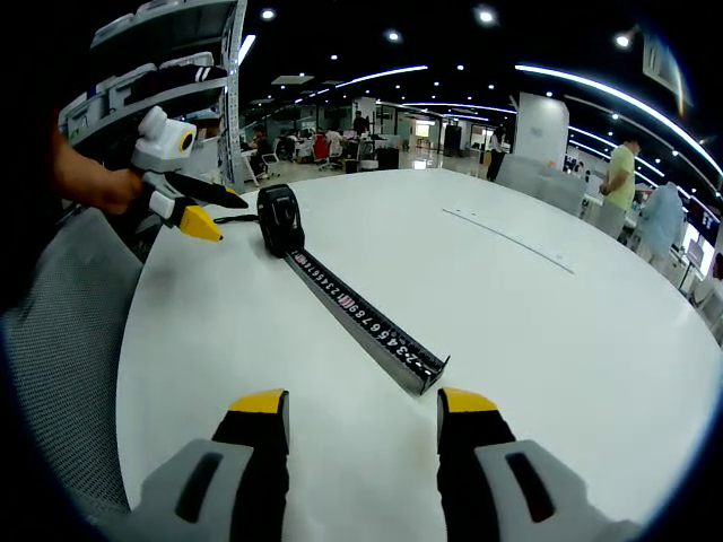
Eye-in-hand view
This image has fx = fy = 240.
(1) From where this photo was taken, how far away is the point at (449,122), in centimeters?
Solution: Looks like 505.2 centimeters.
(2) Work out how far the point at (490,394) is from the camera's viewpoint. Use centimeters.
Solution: It's roughly 14.3 centimeters from the lens.
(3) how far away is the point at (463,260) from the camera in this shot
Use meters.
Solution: 0.301 meters from the camera.
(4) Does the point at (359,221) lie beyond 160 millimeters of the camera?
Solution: Yes.
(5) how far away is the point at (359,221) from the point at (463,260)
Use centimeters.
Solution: I'd say 18.5 centimeters.
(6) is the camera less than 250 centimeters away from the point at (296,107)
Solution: No.
